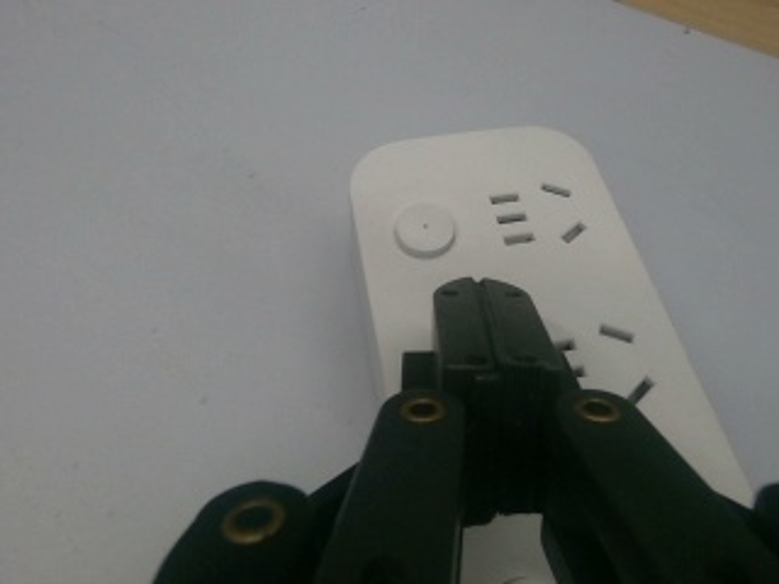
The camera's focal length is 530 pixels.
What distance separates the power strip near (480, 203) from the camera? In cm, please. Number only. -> 13.3
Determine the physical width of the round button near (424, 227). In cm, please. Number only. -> 1.4
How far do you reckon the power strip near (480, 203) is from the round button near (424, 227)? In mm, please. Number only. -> 17
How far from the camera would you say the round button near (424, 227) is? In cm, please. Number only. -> 12.7
